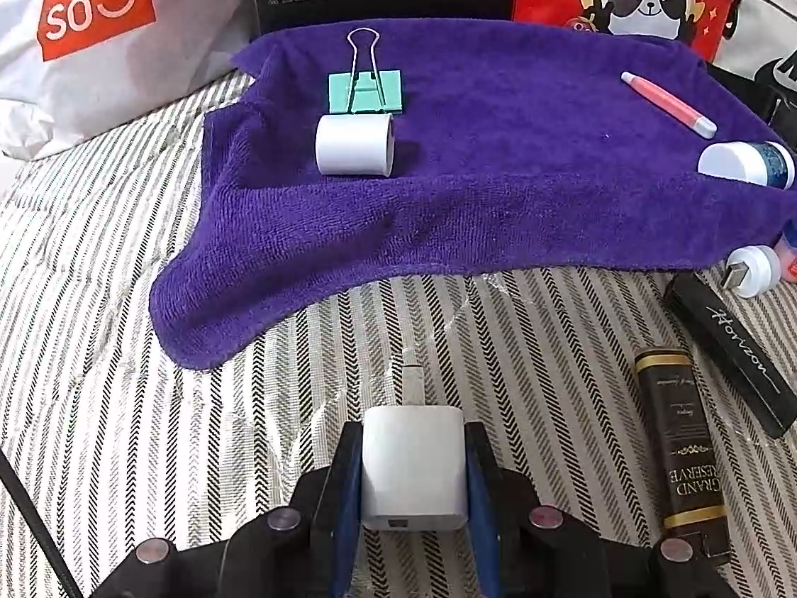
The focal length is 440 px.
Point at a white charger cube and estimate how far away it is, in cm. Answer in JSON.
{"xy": [413, 445], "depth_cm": 10.3}
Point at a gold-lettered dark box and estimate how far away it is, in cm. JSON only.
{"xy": [676, 429], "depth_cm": 11.8}
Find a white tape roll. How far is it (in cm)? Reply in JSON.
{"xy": [354, 145], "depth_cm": 17.3}
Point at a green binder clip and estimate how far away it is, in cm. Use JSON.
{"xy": [354, 93], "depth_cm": 22.0}
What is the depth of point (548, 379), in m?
0.140
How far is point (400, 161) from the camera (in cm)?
19.9
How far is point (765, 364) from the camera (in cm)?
12.9
